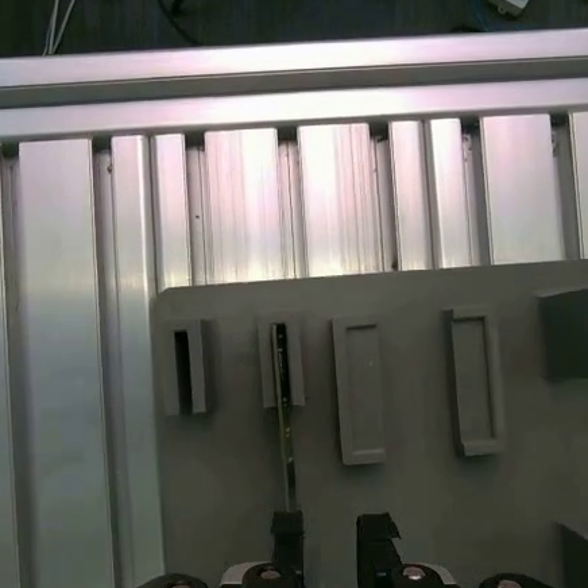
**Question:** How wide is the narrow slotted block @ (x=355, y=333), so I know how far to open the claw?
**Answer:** about 1.8 cm

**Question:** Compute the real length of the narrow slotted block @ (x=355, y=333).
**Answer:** about 5.6 cm

